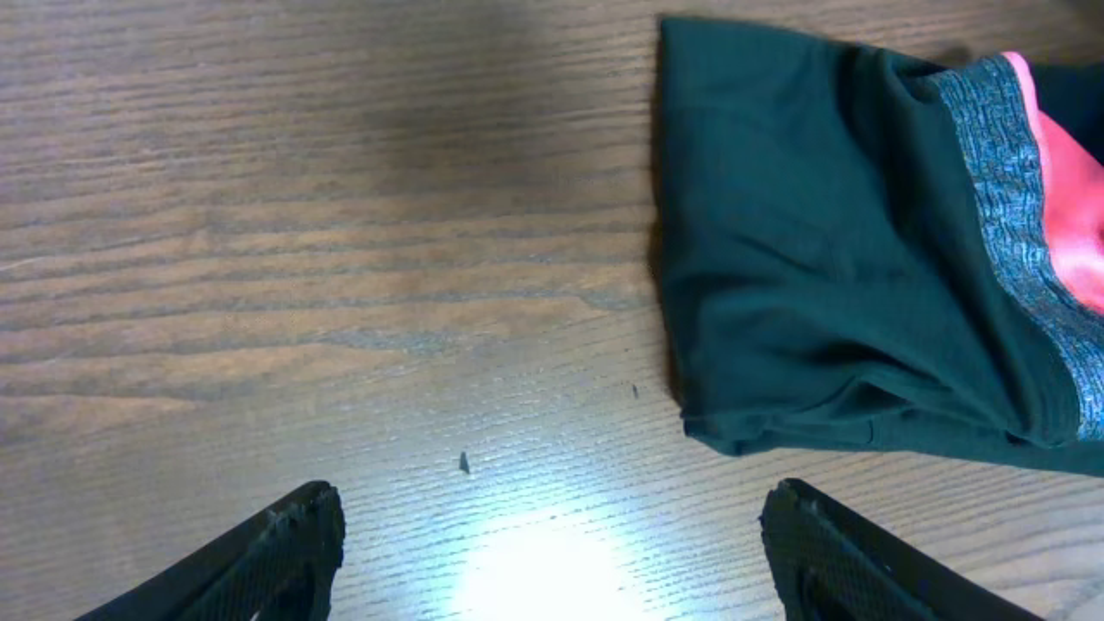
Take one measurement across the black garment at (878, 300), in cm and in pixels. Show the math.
True size ≈ 18.9 cm
Endpoints: (871, 449), (892, 51)
Size in pixels = √((892 - 871)² + (449 - 51)²) = 399 px
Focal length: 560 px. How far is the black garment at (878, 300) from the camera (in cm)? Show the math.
Distance = focal length · true size / size in pixels = 560 · 18.9 / 399 = 26.5 cm
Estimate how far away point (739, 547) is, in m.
0.255
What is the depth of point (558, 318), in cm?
24.9
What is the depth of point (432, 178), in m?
0.244
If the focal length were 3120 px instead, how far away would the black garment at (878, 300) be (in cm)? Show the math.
Distance = focal length · true size / size in pixels = 3120 · 18.9 / 399 = 147.8 cm
